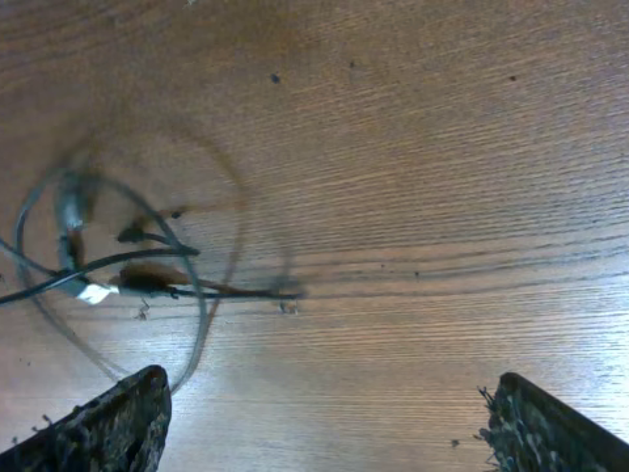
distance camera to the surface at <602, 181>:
176 mm
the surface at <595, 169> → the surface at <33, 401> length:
461 mm
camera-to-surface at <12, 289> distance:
338 mm
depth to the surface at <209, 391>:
307 mm
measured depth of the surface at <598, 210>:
181 mm
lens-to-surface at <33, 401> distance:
388 mm
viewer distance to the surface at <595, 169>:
175 mm
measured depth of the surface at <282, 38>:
201 mm
